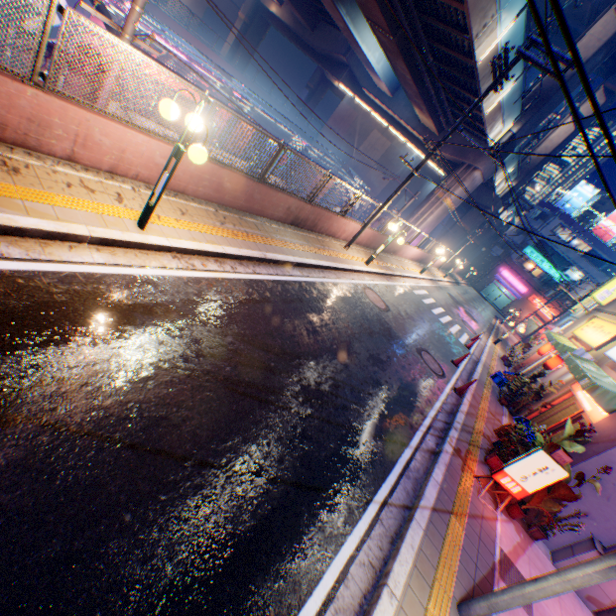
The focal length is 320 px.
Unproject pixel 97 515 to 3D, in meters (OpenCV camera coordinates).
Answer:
(-1.89, 1.87, 2.90)

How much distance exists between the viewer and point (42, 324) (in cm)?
373

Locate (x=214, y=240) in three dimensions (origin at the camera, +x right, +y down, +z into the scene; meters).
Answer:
(-2.12, -1.55, 7.25)

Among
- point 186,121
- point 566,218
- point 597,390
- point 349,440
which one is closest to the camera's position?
point 186,121

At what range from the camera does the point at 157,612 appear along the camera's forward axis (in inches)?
107

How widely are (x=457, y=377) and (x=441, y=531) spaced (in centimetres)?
829

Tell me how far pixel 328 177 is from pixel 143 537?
33.2ft

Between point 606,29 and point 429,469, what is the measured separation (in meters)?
29.1

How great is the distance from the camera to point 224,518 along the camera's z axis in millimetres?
3563

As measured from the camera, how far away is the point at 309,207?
11289 millimetres

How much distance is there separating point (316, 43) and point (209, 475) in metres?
37.2

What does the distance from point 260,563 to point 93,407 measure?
2485mm

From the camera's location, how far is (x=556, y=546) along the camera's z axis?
7301 millimetres

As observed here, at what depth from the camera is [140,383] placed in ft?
13.2

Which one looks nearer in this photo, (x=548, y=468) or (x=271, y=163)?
(x=548, y=468)

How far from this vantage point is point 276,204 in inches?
396

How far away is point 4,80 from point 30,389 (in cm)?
444

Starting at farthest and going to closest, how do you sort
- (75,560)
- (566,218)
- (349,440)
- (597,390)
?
1. (566,218)
2. (597,390)
3. (349,440)
4. (75,560)

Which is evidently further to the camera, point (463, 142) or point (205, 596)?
point (463, 142)

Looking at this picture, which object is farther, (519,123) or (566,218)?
(566,218)

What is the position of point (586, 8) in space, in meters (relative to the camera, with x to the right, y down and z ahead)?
(24.88, -26.76, 27.81)

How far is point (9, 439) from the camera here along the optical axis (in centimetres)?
287

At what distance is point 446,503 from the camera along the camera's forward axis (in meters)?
6.05
